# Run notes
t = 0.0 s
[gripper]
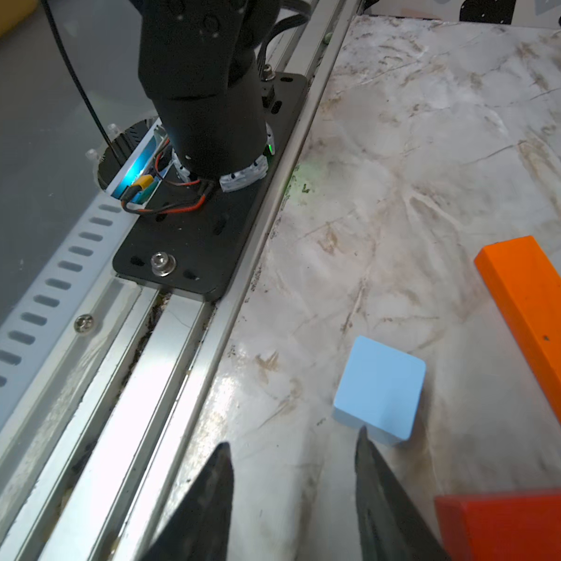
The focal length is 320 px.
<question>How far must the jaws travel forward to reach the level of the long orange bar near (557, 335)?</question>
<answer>5.7 cm.</answer>
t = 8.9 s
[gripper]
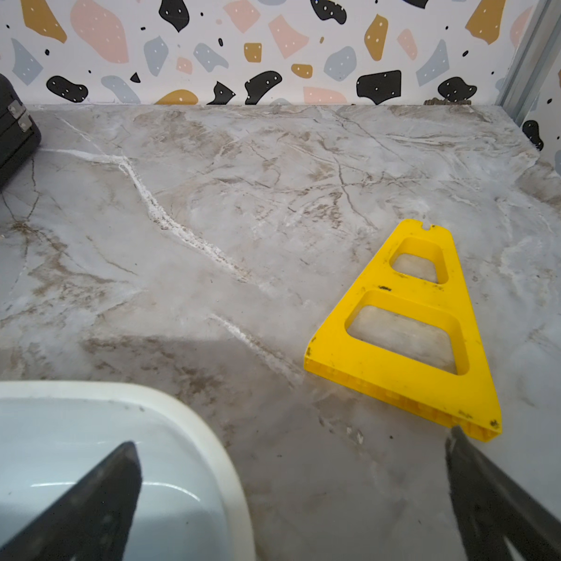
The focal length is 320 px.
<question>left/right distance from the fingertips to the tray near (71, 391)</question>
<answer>Left: 7.1 cm.</answer>
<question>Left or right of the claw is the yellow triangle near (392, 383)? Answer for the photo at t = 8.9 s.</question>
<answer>Right.</answer>
